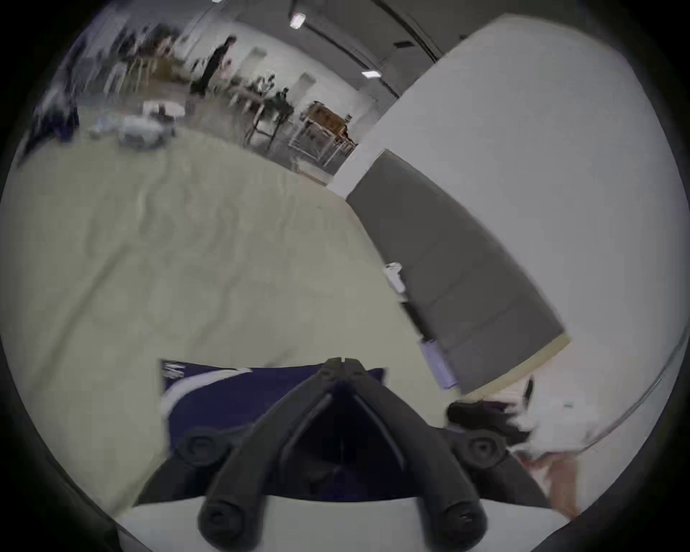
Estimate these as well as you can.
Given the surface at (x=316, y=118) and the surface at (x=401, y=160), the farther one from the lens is the surface at (x=316, y=118).
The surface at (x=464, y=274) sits 0.583 m from the camera.
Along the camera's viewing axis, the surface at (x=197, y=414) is 0.151 m out.
